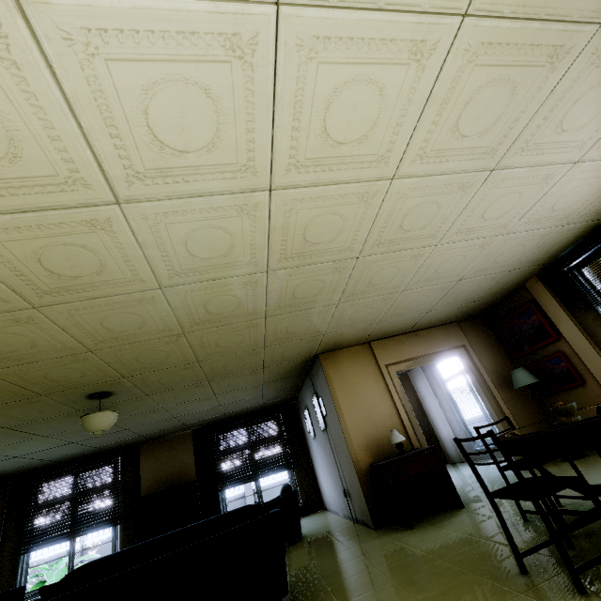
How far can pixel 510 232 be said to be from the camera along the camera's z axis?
146 inches

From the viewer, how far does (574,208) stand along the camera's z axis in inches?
143

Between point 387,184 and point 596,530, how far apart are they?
324 centimetres

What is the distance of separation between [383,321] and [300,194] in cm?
346

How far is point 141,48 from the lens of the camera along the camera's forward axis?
133 cm

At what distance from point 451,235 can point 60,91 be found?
3.46m

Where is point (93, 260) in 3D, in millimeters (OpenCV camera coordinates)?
(-1569, -302, 2277)

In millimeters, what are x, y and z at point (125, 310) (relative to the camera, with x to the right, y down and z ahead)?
(-1697, 96, 2912)

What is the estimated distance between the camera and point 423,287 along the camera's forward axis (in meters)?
4.43

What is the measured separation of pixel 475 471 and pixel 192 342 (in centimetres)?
327

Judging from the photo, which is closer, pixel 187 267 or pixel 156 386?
pixel 187 267

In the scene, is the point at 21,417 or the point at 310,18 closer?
the point at 310,18

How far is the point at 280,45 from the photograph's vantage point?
146cm

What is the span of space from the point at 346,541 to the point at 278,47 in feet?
18.2

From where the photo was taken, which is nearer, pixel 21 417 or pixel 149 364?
pixel 149 364

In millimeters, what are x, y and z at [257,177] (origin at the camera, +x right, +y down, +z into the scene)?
(-292, -839, 2057)

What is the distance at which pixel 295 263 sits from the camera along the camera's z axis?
3.03m

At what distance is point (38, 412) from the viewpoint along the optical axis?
4.44 metres

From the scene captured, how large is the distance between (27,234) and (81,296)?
752mm

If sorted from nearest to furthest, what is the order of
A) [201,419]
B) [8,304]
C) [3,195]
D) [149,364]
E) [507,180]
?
[3,195]
[8,304]
[507,180]
[149,364]
[201,419]

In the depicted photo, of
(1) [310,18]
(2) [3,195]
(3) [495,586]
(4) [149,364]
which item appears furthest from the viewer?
(4) [149,364]

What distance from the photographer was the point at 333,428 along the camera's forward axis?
5.57 meters

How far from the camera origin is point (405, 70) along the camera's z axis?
1.72 m
